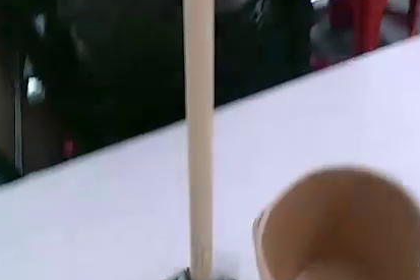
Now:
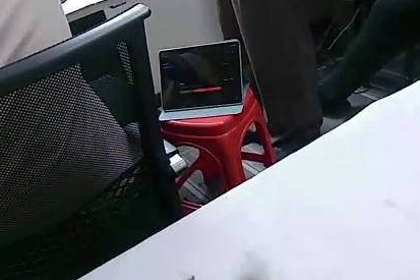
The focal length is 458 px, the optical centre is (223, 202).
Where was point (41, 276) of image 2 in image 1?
[159, 95]
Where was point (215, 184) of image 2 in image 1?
[341, 37]
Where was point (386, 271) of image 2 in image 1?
out of view
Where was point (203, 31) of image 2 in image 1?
out of view
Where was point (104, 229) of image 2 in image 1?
[227, 61]
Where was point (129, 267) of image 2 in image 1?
[256, 106]
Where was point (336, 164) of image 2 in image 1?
out of view
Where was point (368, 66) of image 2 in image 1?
out of view
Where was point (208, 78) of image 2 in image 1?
out of view
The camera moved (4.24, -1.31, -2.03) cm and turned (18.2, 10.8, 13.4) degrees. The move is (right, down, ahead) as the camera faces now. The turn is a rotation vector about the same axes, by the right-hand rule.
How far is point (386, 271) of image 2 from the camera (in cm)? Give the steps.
Same point in image 1: out of view, so can't triangulate
Depth ≈ 44.4 cm
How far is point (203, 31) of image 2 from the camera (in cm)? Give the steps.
Same point in image 1: out of view, so can't triangulate
Depth ≈ 229.8 cm
